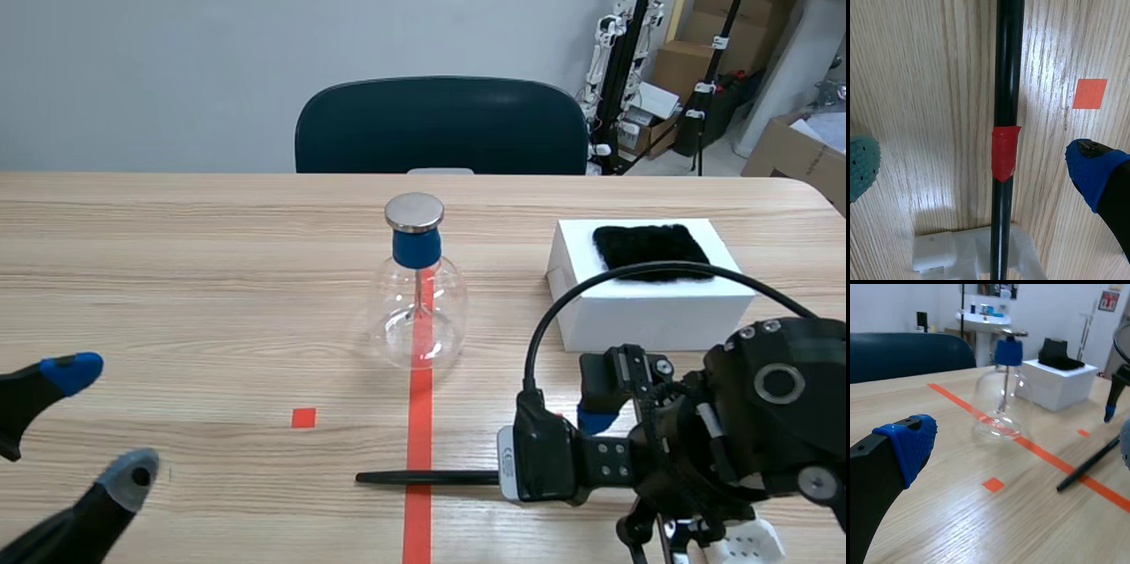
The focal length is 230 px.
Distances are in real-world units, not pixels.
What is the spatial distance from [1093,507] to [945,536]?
0.528 ft

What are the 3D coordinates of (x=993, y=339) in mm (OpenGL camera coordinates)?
(44, 912, -2496)

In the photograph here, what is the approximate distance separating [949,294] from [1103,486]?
244.5 cm

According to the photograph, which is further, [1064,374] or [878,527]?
[1064,374]

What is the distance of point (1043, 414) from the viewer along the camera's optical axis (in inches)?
17.65

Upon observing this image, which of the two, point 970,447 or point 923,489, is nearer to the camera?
point 923,489

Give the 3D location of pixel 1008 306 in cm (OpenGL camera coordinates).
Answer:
(19.7, 124.8, -243.5)

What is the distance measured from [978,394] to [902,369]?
375 millimetres

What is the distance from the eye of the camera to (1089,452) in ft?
1.128

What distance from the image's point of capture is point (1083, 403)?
0.527 metres

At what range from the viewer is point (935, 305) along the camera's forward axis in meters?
2.170

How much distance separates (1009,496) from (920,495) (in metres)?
0.094

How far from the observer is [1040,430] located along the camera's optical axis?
39.1 centimetres

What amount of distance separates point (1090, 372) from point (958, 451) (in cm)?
35.7

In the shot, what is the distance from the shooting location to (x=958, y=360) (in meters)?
0.726

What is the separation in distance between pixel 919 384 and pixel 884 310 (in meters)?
1.576

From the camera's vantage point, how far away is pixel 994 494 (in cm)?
25.1

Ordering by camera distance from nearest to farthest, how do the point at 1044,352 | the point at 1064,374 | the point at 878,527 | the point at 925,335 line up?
the point at 878,527 < the point at 1064,374 < the point at 925,335 < the point at 1044,352

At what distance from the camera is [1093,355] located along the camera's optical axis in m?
2.491

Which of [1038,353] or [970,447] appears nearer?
[970,447]

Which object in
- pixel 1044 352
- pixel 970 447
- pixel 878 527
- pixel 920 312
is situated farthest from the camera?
pixel 1044 352

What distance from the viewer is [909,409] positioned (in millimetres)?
412

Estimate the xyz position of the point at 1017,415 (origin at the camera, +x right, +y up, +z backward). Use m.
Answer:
(0.041, 0.012, -0.335)
